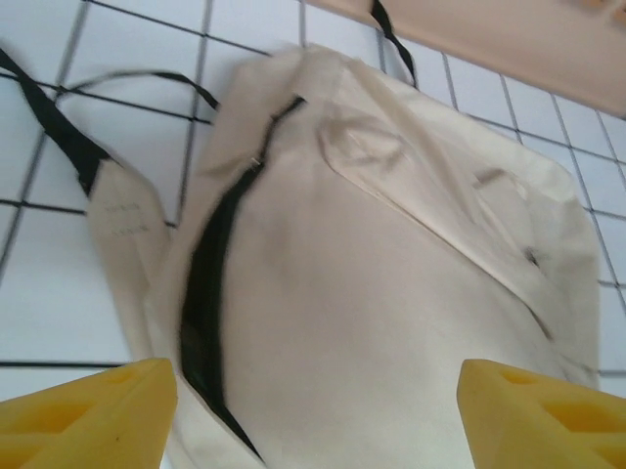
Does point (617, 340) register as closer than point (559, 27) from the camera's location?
Yes

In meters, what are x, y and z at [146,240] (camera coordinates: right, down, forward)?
(-0.115, 0.003, 0.268)

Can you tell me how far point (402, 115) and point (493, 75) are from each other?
286mm

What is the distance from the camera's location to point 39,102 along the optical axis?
0.917ft

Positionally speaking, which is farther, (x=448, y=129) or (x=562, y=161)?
(x=562, y=161)

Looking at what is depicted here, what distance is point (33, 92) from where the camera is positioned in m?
0.28

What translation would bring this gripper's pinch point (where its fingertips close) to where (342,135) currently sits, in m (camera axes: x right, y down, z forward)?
(0.018, -0.096, 0.140)

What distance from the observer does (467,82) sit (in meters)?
0.50

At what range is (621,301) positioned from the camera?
17.68 inches

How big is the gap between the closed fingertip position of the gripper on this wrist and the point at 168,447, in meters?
0.19

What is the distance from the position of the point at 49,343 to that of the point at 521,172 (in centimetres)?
43.8

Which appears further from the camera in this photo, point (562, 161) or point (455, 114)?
point (562, 161)

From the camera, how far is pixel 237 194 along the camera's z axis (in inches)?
8.37

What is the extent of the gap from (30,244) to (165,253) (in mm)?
82

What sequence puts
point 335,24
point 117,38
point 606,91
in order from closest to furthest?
1. point 117,38
2. point 335,24
3. point 606,91

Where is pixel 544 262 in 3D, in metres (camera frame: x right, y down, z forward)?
(0.222, 0.024, 0.366)

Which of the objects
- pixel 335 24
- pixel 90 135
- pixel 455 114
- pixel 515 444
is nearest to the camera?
pixel 515 444

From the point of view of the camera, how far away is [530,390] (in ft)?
0.24

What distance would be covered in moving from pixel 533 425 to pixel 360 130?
0.20m

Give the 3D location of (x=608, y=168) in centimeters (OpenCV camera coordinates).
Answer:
(43.1, -9.9, 55.5)

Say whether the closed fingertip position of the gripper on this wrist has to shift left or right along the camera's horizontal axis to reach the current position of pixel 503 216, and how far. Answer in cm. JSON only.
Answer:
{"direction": "right", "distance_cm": 17.4}

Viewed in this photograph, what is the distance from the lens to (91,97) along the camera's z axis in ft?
0.98

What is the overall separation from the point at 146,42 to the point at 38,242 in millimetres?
200

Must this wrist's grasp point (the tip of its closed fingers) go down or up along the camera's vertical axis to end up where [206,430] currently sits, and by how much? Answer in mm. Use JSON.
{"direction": "down", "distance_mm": 86}

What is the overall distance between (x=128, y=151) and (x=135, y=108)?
4.1 centimetres

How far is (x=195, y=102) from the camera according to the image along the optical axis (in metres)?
0.33

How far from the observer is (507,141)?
0.40m
